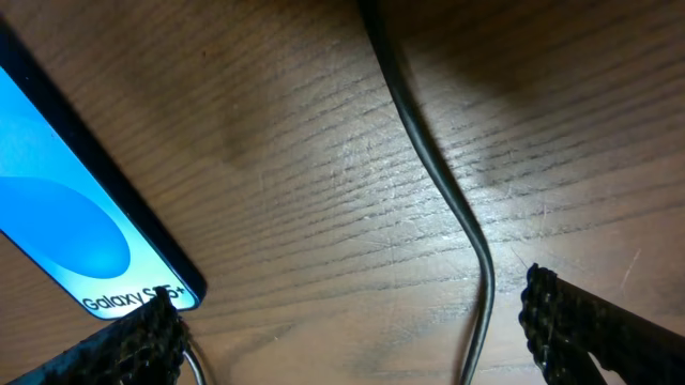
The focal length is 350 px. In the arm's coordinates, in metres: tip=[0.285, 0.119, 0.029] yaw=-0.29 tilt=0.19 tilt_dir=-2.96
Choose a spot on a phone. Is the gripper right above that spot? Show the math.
Phone: at (79, 222)
Spot straight below the gripper: (359, 227)
Offset right in the image ≈ -0.116 m
Offset up in the image ≈ -0.005 m
Image right, in the arm's axes = (cos(yaw), sin(yaw)) = (cos(-0.29), sin(-0.29)) = (0.958, -0.286)
Image up, in the arm's axes = (-sin(yaw), cos(yaw)) = (0.286, 0.958)
Move = offset right × image right + offset up × image up = -0.116 × (0.958, -0.286) + (-0.005) × (0.286, 0.958) = (-0.113, 0.028) m
Target = tip + move = (0.285, 0.119) + (-0.113, 0.028) = (0.172, 0.147) m
Distance to move = √((-0.113)² + 0.028²) = 0.116 m
Lined up (within 0.02 m)? 0.116 ≥ 0.02, so no
